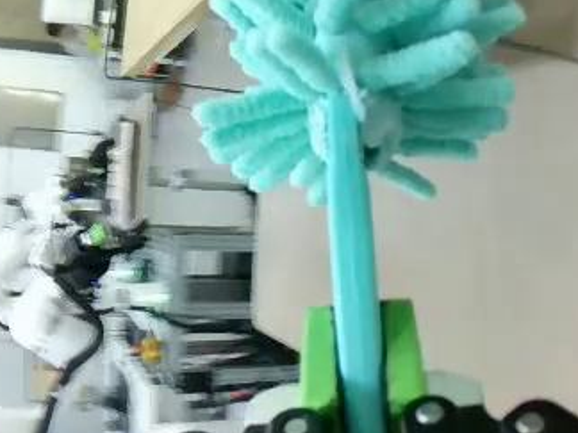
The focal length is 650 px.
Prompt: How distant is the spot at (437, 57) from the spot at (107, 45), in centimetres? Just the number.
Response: 531.6

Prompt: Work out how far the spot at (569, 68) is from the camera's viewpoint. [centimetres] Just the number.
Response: 53.5

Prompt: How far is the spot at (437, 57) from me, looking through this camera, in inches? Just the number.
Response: 5.5

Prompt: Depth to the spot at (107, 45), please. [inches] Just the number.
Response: 198.6

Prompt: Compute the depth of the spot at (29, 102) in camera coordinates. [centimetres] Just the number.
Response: 544.7

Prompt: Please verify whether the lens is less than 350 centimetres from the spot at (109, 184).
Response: Yes.

